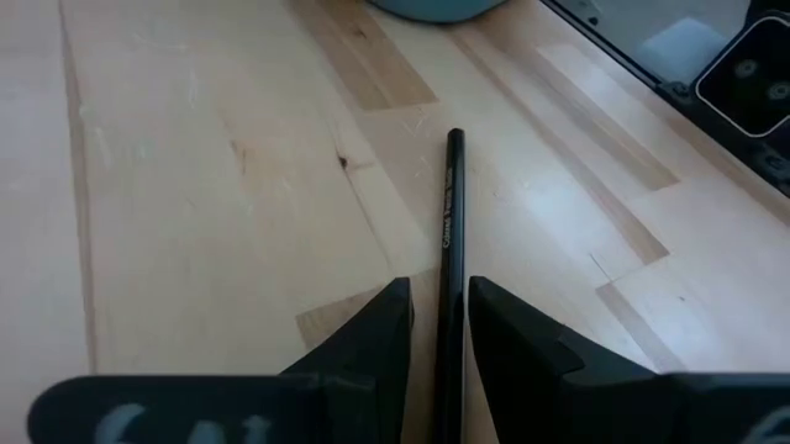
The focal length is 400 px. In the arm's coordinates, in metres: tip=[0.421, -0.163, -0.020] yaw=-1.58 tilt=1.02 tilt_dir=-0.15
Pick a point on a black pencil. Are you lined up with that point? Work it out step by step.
Black pencil: at (448, 371)
Going straight down, the gripper lands at: (435, 295)
Error right in the image: about -0.002 m
Error up in the image: about -0.024 m
Image right, in the arm's axes = (cos(yaw), sin(yaw)) = (cos(-1.58), sin(-1.58)) = (-0.009, -1.000)
Image up, in the arm's axes = (-sin(yaw), cos(yaw)) = (1.000, -0.009)
Move = error right * image right + error up * image up = -0.002 * (-0.009, -1.000) + (-0.024) * (1.000, -0.009) = (-0.024, 0.002) m
Goal = tip + move = (0.421, -0.163) + (-0.024, 0.002) = (0.397, -0.161) m
Distance to move = sqrt((-0.024)^2 + 0.002^2) = 0.024 m
Lined up (within 0.02 m)? 0.024 >= 0.02, so no
